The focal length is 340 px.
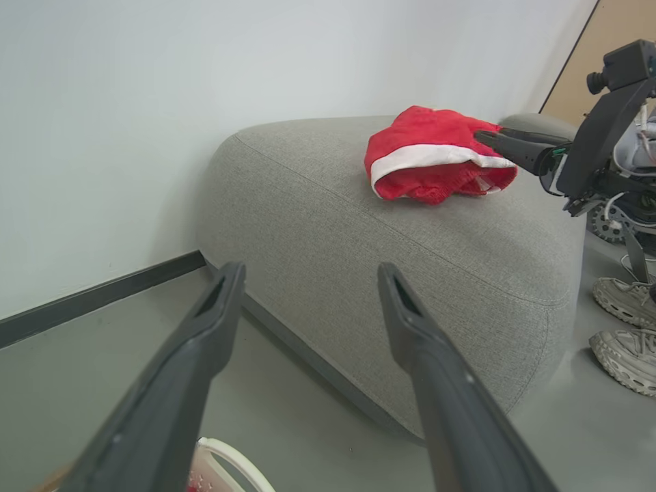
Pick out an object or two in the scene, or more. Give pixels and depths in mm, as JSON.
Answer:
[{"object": "wall", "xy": [39, 137], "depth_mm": 369}, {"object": "dark baseboard", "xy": [39, 313], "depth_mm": 466}]

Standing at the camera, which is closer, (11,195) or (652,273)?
(11,195)

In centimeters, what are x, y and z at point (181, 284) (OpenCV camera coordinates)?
(-28.5, 7.6, 62.5)

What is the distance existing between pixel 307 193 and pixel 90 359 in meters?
0.401

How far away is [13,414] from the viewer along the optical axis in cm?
36.1

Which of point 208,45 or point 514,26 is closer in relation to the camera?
point 208,45

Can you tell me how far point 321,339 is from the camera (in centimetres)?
44.7

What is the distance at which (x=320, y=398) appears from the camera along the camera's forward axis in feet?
1.742

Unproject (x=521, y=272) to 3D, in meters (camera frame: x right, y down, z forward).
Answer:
(0.205, 0.029, 0.358)

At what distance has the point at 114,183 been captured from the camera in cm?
47.3

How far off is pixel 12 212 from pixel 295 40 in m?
0.505

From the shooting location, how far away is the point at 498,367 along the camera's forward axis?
0.340m

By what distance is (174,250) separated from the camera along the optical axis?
63.7 centimetres

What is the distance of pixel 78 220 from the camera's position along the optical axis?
45.8 centimetres

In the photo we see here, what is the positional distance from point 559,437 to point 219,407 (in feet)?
1.979

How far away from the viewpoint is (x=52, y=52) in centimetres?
33.9

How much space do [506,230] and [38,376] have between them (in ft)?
2.095

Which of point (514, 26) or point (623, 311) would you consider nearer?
point (623, 311)
